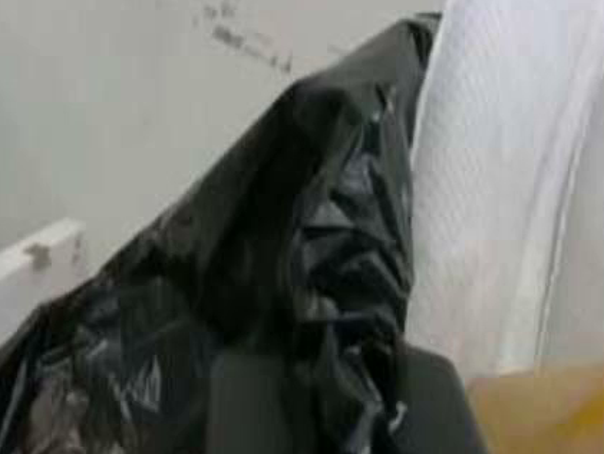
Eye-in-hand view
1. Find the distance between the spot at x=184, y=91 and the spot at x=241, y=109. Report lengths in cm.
7.9 cm
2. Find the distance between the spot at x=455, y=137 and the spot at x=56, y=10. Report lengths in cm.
88.8 cm
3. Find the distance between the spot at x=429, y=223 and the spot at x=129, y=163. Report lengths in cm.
85.1 cm
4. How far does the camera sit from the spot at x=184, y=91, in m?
0.943 m
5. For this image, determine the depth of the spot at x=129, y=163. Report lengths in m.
0.949 m
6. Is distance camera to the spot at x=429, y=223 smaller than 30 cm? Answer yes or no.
yes
